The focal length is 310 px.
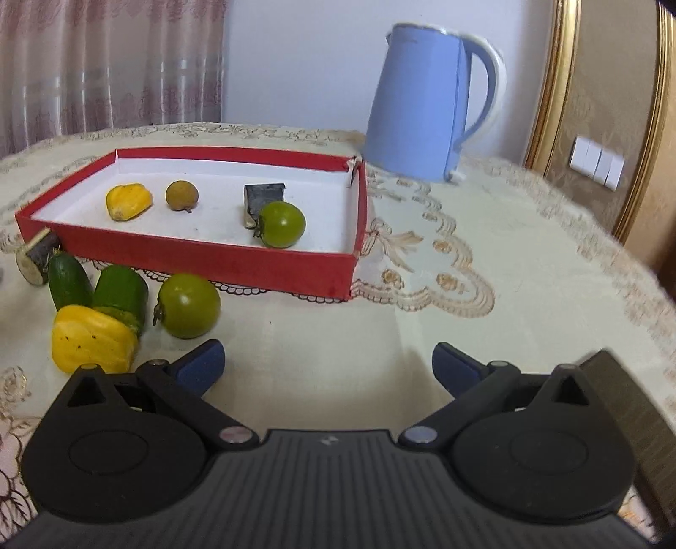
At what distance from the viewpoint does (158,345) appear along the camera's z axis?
15.1 cm

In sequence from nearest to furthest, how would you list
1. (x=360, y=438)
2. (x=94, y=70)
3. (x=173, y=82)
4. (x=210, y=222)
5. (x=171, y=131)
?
(x=360, y=438) < (x=210, y=222) < (x=171, y=131) < (x=94, y=70) < (x=173, y=82)

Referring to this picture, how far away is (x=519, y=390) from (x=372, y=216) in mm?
242

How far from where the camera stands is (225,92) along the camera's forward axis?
1.20 m

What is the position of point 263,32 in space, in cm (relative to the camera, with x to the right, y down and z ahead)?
(-27.1, -96.3, 99.7)

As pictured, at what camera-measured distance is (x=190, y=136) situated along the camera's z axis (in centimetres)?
49.8

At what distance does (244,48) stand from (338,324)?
135.0 centimetres

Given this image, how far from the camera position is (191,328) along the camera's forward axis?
0.489 ft

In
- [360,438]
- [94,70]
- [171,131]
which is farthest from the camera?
[94,70]

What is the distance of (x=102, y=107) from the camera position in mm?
770

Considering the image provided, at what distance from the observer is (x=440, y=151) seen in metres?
0.41

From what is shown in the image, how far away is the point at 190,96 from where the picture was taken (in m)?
1.11

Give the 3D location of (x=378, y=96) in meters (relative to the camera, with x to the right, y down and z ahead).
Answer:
(0.073, -0.255, 0.415)

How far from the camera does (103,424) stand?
0.05 metres

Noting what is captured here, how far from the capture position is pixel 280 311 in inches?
7.35

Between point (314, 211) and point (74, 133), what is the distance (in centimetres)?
106.1

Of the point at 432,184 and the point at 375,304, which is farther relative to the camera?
the point at 432,184

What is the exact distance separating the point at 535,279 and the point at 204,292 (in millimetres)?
277

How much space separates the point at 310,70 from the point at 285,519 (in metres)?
1.28

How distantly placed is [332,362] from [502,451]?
12.0 cm

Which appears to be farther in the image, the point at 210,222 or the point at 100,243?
the point at 210,222

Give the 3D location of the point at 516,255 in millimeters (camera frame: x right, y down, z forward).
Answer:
(193, -14, 283)

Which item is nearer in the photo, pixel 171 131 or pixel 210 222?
pixel 210 222
